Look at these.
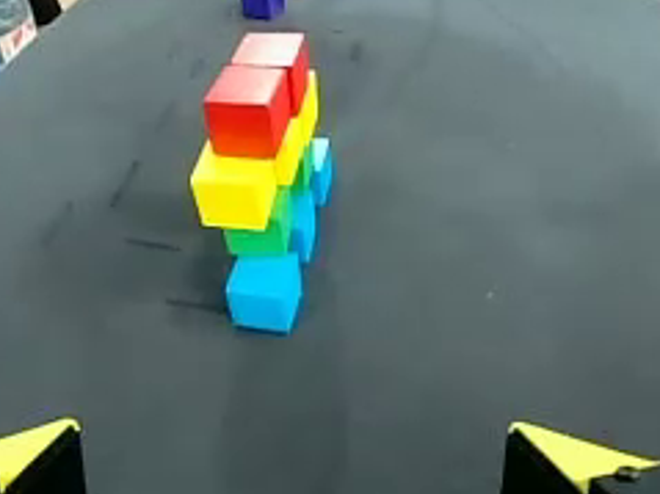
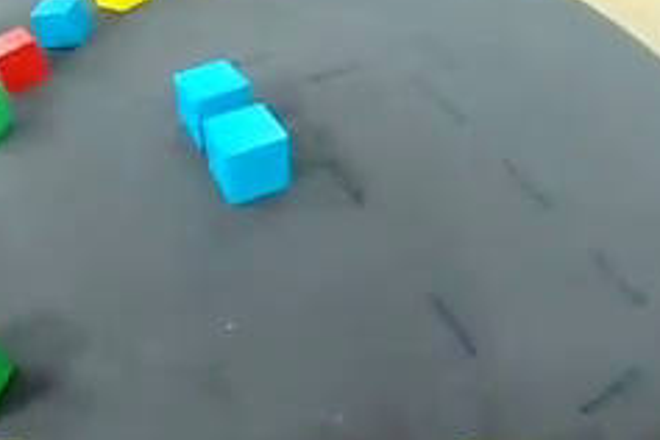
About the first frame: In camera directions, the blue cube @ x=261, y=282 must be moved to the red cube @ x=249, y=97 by 0.3 cm left, 8.2 cm up and 4.2 cm back.
